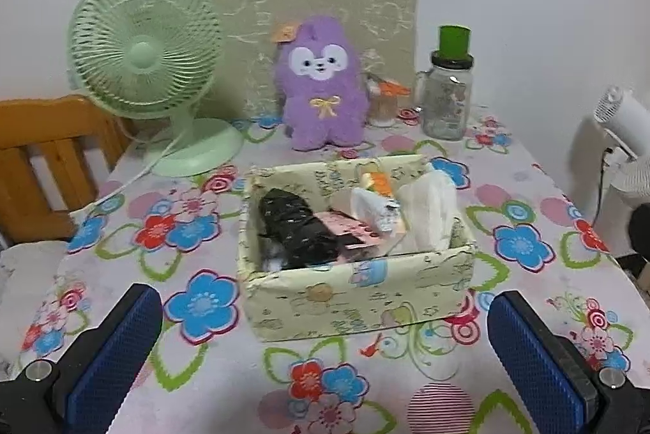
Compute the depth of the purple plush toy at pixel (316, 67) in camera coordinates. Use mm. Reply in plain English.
Seen from the camera, the purple plush toy at pixel (316, 67) lies at a depth of 606mm.
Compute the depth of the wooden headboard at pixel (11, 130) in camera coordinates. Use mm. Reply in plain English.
Seen from the camera, the wooden headboard at pixel (11, 130) lies at a depth of 656mm.
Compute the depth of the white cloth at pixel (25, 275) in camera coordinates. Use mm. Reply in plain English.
Seen from the camera, the white cloth at pixel (25, 275) lies at a depth of 515mm.
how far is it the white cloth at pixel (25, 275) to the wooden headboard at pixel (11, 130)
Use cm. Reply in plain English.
As the crow flies, the white cloth at pixel (25, 275) to the wooden headboard at pixel (11, 130) is 34.8cm.
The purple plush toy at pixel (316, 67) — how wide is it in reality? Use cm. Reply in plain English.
From the image, the width of the purple plush toy at pixel (316, 67) is estimated at 12.5cm.
